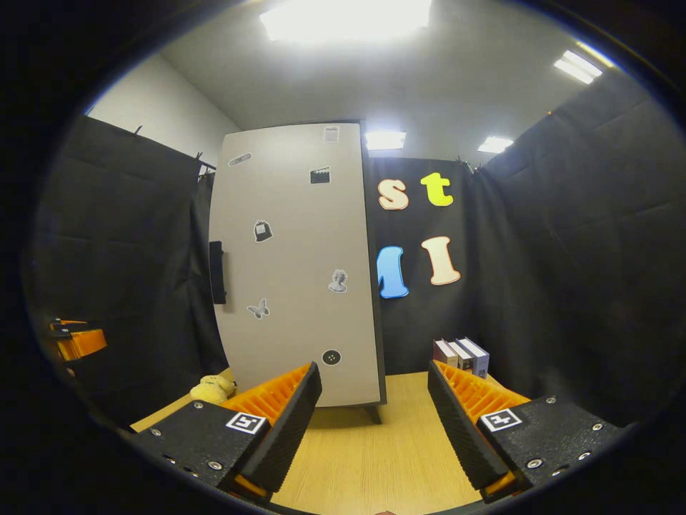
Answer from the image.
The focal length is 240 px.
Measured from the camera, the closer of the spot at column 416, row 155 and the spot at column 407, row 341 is the spot at column 407, row 341.
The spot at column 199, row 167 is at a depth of 14.1 in.
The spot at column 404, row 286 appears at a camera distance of 15.4 in.
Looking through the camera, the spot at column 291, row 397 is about 3.5 in away.
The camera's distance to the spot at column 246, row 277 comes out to 6.3 in.
